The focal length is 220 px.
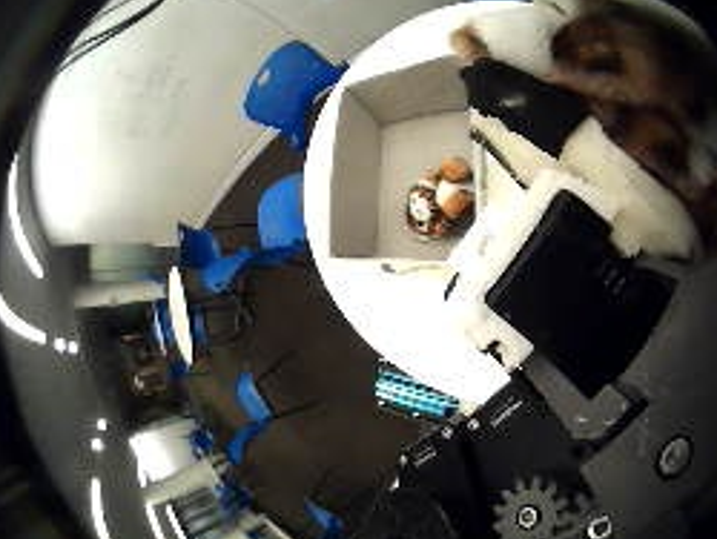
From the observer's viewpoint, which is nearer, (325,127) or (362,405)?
(325,127)

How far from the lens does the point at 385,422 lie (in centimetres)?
142.9

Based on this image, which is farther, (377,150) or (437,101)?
(377,150)

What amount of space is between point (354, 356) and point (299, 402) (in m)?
1.00

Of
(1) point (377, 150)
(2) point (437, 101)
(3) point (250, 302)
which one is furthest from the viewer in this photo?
(3) point (250, 302)

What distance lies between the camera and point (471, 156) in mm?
346

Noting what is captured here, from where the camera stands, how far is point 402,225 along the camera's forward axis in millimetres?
434

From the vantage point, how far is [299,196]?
3.676 ft

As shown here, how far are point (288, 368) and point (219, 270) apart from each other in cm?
149.5

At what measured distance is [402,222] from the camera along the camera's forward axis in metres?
0.43

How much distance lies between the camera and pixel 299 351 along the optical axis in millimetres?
1918

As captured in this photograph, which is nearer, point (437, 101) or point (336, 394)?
point (437, 101)

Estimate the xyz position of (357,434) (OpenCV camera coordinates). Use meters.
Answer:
(-0.057, 1.428, 1.587)

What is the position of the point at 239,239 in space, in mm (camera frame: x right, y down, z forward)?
(-1446, -365, 2472)

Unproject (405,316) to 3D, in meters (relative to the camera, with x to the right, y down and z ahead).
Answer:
(0.099, 0.101, 0.443)

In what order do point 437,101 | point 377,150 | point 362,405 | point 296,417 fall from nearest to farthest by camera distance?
point 437,101 < point 377,150 < point 362,405 < point 296,417

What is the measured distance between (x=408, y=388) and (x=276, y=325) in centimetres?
187.7

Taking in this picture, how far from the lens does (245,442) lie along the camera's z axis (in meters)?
1.19

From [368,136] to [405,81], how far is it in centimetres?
13.8

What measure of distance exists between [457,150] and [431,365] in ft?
1.45

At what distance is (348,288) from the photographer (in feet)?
1.73

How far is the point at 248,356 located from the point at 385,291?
9.038ft

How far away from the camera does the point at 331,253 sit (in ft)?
1.16
